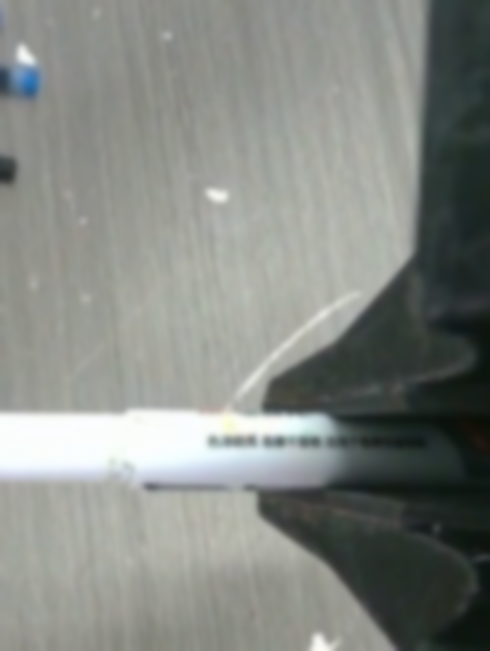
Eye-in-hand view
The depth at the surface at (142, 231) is 363 mm.
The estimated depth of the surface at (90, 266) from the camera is 356 mm.
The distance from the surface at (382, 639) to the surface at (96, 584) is 110 mm.
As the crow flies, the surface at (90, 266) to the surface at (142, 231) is 26 mm.
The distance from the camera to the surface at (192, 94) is 386 mm.
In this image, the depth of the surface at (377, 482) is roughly 108 mm.
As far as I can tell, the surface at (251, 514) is 326 mm from the camera.
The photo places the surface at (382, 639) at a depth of 314 mm.
